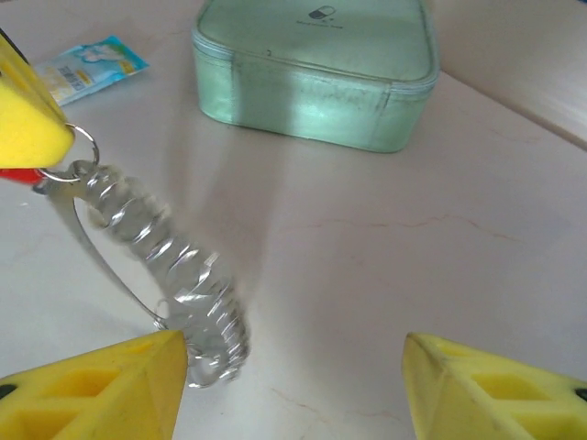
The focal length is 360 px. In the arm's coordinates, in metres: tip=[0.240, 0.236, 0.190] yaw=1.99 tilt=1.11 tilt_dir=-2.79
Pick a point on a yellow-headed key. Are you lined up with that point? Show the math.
Yellow-headed key: at (35, 137)
Spot straight below the gripper: (260, 432)
Offset right in the picture ≈ -0.090 m
Offset up in the picture ≈ 0.065 m
Picture right, in the arm's axes = (cos(yaw), sin(yaw)) = (cos(1.99), sin(1.99)) = (-0.407, 0.913)
Picture up, in the arm's axes = (-sin(yaw), cos(yaw)) = (-0.913, -0.407)
Move = offset right × picture right + offset up × picture up = -0.090 × (-0.407, 0.913) + 0.065 × (-0.913, -0.407) = (-0.023, -0.109) m
New position = tip + move = (0.240, 0.236) + (-0.023, -0.109) = (0.217, 0.127) m
Distance to move = √((-0.023)² + (-0.109)²) = 0.111 m
Lined up (within 0.02 m)? 0.111 ≥ 0.02, so no
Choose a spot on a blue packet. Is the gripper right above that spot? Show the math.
Blue packet: at (88, 68)
Spot straight below the gripper: (260, 432)
Offset right in the picture ≈ -0.218 m
Offset up in the picture ≈ 0.351 m
Picture right, in the arm's axes = (cos(yaw), sin(yaw)) = (cos(1.99), sin(1.99)) = (-0.407, 0.913)
Picture up, in the arm's axes = (-sin(yaw), cos(yaw)) = (-0.913, -0.407)
Move = offset right × picture right + offset up × picture up = -0.218 × (-0.407, 0.913) + 0.351 × (-0.913, -0.407) = (-0.232, -0.342) m
New position = tip + move = (0.240, 0.236) + (-0.232, -0.342) = (0.008, -0.106) m
Distance to move = √((-0.232)² + (-0.342)²) = 0.413 m
Lined up (within 0.02 m)? 0.413 ≥ 0.02, so no
